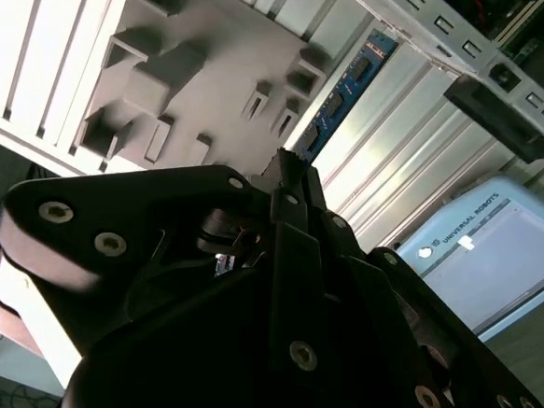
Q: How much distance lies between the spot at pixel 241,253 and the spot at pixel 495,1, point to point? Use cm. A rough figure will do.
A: 21
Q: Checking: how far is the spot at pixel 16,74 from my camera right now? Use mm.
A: 396
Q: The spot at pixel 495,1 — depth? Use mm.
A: 209
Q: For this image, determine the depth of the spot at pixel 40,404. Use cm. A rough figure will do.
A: 219
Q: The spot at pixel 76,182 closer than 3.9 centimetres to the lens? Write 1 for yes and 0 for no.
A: 0
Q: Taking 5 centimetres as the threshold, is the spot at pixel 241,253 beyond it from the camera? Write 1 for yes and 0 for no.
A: 1
